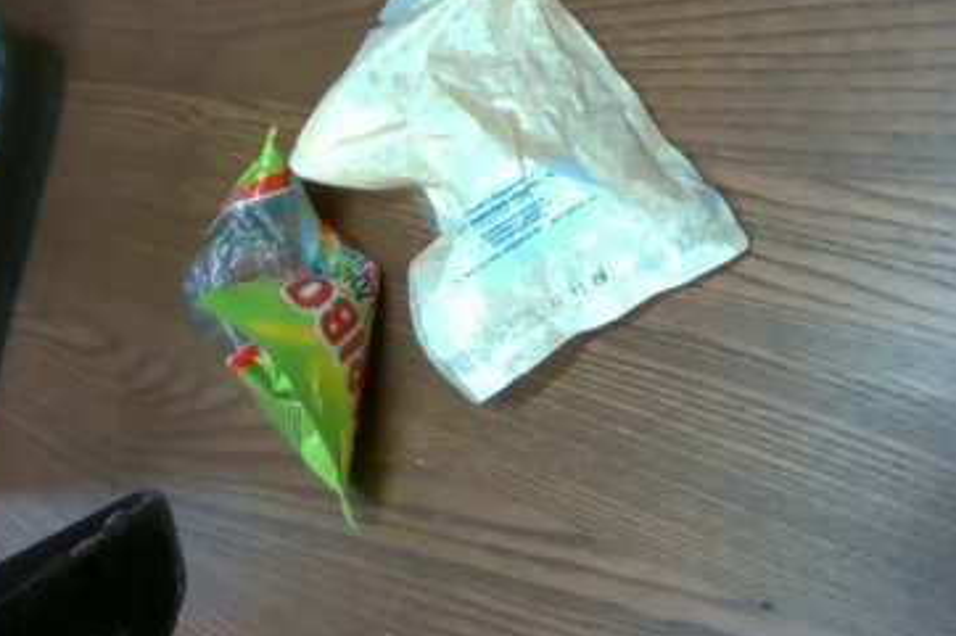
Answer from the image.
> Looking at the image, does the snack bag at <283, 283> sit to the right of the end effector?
Nope.
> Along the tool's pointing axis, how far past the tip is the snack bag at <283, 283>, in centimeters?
27.2 centimeters.
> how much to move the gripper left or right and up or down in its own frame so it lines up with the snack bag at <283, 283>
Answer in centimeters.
Left: 14.1 centimeters, then down: 11.5 centimeters.
